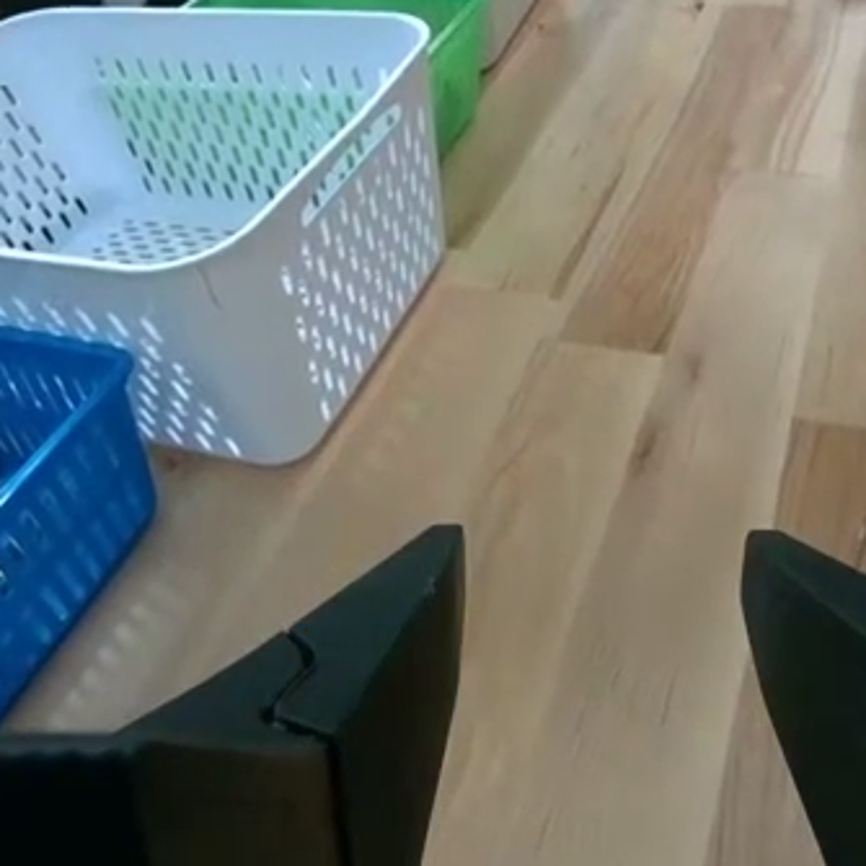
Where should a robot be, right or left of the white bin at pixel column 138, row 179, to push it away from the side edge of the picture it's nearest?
left
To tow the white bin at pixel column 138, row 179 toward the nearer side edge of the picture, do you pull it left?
yes
